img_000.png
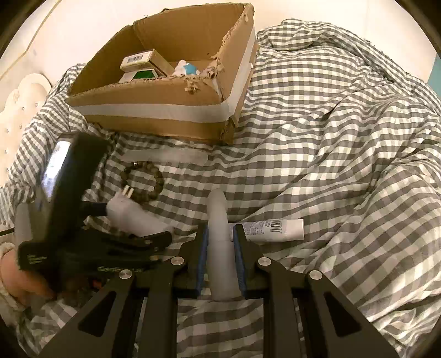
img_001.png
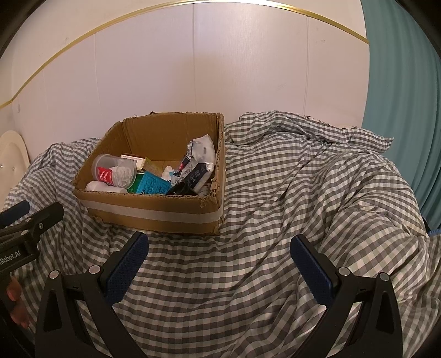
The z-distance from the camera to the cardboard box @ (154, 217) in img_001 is 25.6 cm.
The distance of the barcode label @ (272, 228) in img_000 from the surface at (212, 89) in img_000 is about 13.2 cm.
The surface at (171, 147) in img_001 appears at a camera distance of 41.4 cm.
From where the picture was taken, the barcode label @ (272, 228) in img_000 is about 13.9 cm away.
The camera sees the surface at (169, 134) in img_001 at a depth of 39.2 cm.
